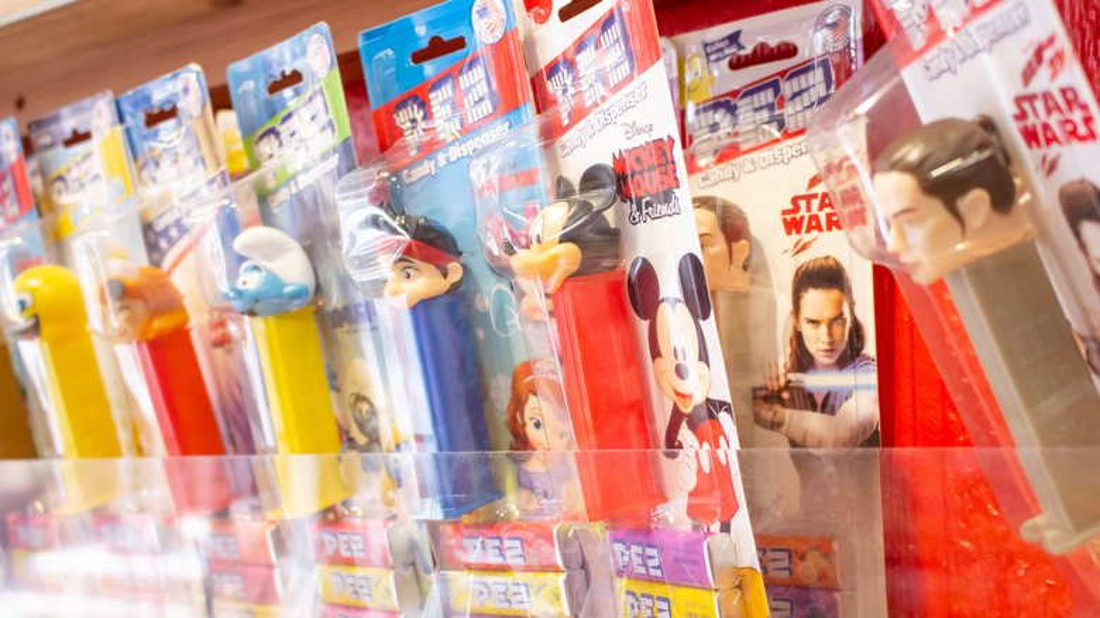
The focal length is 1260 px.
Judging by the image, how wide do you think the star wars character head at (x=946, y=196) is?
3.4 centimetres.
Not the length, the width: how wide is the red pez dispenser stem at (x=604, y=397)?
2.3 centimetres.
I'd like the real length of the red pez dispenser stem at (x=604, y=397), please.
7.4 centimetres.
